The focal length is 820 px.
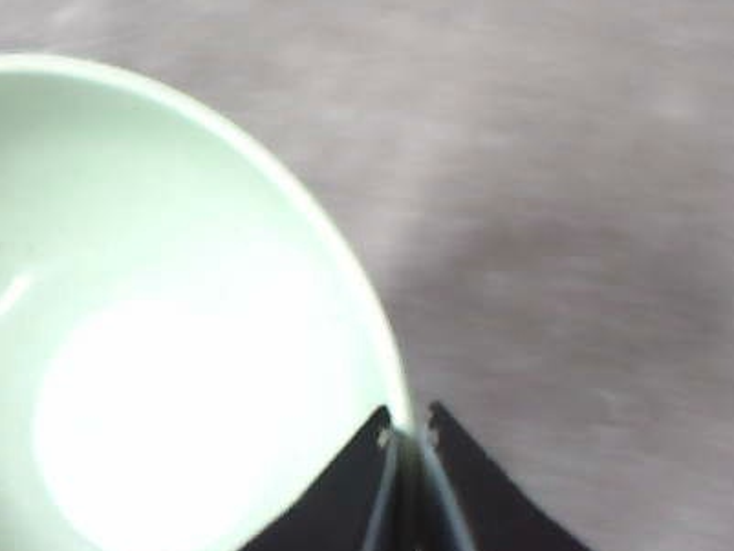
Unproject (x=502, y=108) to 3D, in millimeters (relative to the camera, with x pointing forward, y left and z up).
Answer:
(348, -58, 71)

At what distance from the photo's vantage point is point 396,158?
355 millimetres

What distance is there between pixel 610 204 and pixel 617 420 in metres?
0.085

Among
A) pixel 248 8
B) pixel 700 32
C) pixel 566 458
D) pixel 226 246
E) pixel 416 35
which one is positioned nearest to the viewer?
pixel 226 246

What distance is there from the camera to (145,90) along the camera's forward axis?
0.153 metres

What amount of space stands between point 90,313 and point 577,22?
0.253 meters

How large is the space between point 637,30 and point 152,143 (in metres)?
0.247

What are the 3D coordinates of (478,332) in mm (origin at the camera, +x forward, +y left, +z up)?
(314, -43, -22)

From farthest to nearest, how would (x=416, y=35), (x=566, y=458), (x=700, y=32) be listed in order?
1. (x=416, y=35)
2. (x=700, y=32)
3. (x=566, y=458)

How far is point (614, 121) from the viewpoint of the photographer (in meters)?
0.330

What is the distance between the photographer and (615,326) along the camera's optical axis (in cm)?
29.9

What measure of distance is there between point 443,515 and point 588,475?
0.661 feet

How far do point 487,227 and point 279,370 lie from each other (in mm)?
167

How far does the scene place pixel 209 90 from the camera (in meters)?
0.399

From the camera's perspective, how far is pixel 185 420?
18.8cm

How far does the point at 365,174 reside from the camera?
1.169 ft

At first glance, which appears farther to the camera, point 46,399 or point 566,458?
point 566,458

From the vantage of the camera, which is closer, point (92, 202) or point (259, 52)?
point (92, 202)

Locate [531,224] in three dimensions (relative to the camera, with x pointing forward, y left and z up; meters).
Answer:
(0.324, -0.065, 0.020)

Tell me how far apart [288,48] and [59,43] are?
5.19 inches

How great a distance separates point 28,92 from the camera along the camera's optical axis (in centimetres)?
15.9

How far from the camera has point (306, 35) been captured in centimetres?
39.4

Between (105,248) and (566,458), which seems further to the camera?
(566,458)
